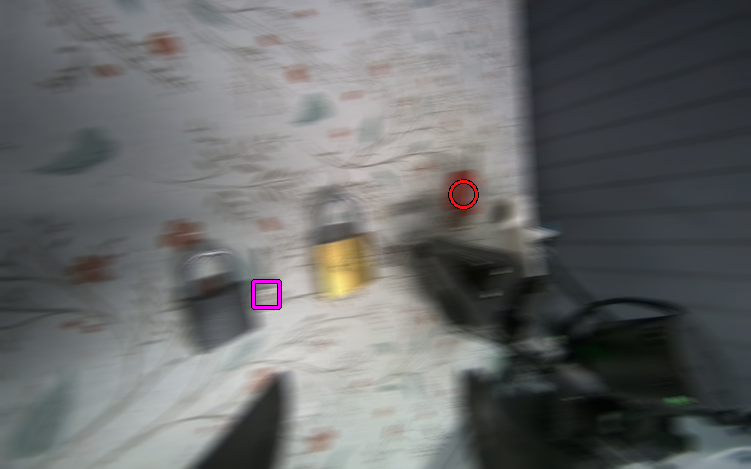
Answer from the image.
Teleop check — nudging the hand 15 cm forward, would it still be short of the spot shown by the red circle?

yes

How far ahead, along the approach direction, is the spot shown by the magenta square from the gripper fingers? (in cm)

7.8 cm

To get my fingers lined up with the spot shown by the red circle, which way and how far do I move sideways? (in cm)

right: 11.5 cm

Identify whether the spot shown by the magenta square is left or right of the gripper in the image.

left

